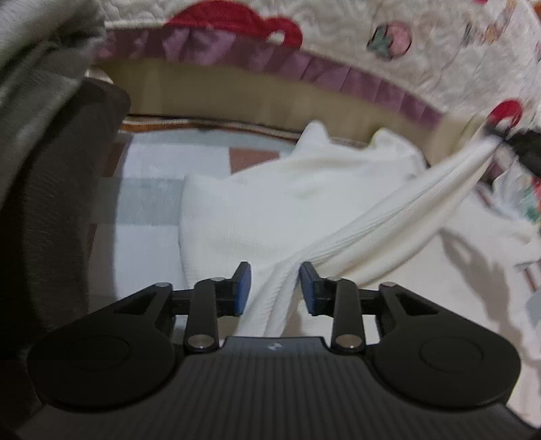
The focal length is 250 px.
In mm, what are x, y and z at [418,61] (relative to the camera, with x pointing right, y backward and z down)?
(234, -305, -241)

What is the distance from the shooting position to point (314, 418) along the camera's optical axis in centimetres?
3.7

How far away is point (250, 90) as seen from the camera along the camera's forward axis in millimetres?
328

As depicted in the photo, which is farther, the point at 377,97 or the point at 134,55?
the point at 377,97

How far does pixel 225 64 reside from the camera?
281mm

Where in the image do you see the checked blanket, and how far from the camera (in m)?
(149, 190), 0.243 m

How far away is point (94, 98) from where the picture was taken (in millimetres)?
166

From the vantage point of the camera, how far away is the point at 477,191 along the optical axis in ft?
1.680

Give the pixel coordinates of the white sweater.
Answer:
[271, 203]

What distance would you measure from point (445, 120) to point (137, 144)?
0.534 metres

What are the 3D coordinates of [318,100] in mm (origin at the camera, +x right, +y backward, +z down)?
(70, -355, -168)

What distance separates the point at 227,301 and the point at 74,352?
66mm

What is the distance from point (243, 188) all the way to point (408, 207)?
0.483 feet

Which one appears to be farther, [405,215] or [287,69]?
[287,69]

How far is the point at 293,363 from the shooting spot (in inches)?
2.11

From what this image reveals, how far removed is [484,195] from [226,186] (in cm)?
68.3

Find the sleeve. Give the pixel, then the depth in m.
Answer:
(423, 190), 0.172 m

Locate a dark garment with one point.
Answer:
[41,203]

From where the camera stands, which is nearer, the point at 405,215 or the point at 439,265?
the point at 405,215

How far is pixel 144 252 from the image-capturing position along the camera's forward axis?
0.197m

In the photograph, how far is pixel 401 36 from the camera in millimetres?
275
